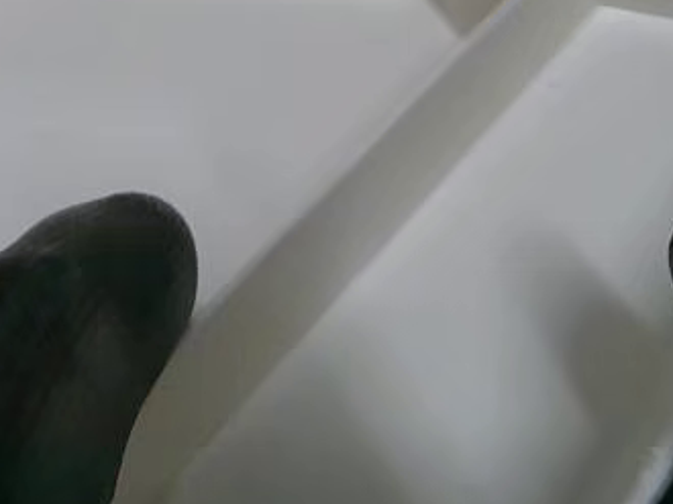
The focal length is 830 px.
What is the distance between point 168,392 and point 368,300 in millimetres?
38

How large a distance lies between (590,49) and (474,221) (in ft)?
0.173

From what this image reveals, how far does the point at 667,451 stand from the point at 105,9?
0.449 ft

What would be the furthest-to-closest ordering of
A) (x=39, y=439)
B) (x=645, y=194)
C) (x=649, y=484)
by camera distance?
(x=645, y=194) > (x=649, y=484) > (x=39, y=439)

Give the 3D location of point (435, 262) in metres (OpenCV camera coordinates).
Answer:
(0.016, 0.002, 0.137)

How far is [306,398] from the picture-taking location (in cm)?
12.3

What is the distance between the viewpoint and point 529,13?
0.503ft

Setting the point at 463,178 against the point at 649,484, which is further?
the point at 463,178

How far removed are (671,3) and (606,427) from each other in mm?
99

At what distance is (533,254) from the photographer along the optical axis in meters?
0.137

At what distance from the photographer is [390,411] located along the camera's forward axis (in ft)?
0.398

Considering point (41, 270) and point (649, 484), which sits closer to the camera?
point (41, 270)

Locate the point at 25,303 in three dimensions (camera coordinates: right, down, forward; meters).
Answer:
(-0.026, 0.004, 0.070)

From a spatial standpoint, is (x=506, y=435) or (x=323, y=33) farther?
(x=323, y=33)

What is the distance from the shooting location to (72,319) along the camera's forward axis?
0.072 metres

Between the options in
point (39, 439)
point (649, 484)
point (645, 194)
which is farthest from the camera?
point (645, 194)

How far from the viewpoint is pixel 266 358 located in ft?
0.404

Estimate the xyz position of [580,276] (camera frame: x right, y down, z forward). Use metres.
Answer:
(0.039, 0.004, 0.133)

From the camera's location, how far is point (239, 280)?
114mm

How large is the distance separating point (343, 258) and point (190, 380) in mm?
33

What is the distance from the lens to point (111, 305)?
0.260 feet

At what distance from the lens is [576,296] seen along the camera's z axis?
0.429 feet

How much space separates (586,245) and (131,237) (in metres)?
0.081
